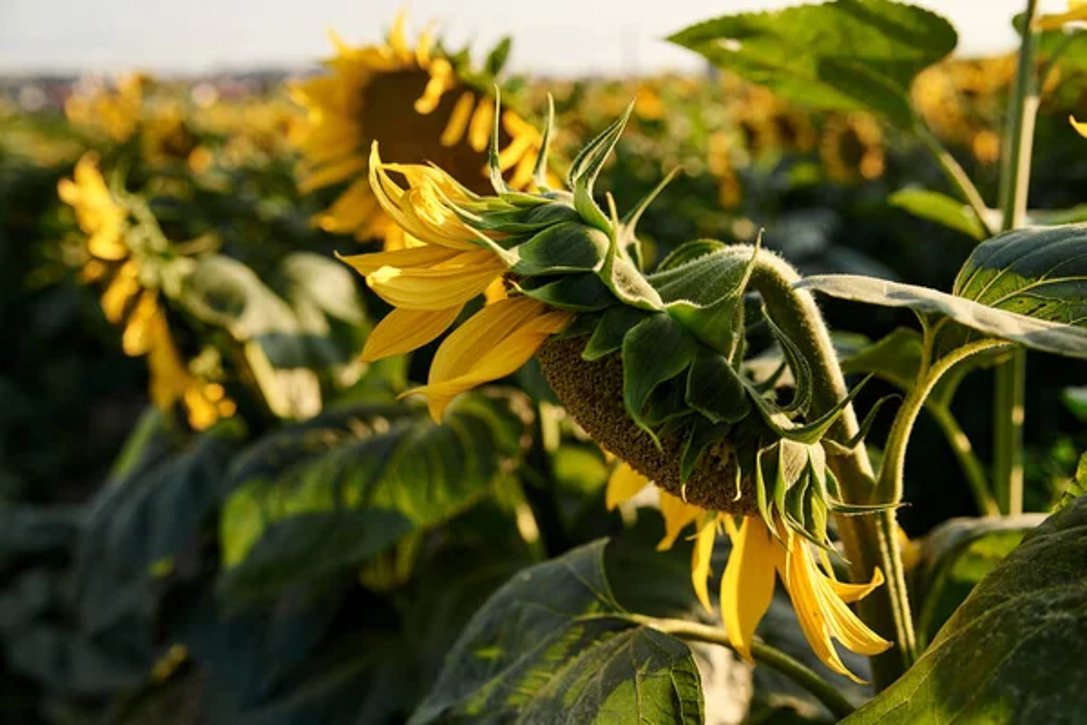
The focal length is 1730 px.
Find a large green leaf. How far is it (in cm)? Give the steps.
Location: (359, 488)
Endpoints: (221, 542), (522, 415)
Size in the image = √((522 − 221)² + (542 − 415)²) = 327 px
True size ≈ 22.0 cm
Distance = focal length × true size ÷ size in the image = 1730 × 22.0 ÷ 327 = 116.4 cm
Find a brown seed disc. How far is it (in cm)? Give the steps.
Location: (631, 439)
Endpoints: (537, 352), (749, 515)
Size in the image = √((749 − 537)² + (515 − 352)²) = 267 px
True size ≈ 10.4 cm
Distance = focal length × true size ÷ size in the image = 1730 × 10.4 ÷ 267 = 67.4 cm
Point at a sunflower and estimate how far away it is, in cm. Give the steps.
Location: (625, 370)
Endpoints: (375, 147), (886, 642)
Size in the image = √((886 − 375)² + (642 − 147)²) = 711 px
True size ≈ 27.5 cm
Distance = focal length × true size ÷ size in the image = 1730 × 27.5 ÷ 711 = 66.9 cm
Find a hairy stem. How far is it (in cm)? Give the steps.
Location: (848, 468)
Endpoints: (779, 258), (906, 667)
Size in the image = √((906 − 779)² + (667 − 258)²) = 428 px
True size ≈ 17.3 cm
Distance = focal length × true size ÷ size in the image = 1730 × 17.3 ÷ 428 = 69.9 cm
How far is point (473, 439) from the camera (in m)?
1.152
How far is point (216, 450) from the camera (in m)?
1.586
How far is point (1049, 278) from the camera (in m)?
0.619
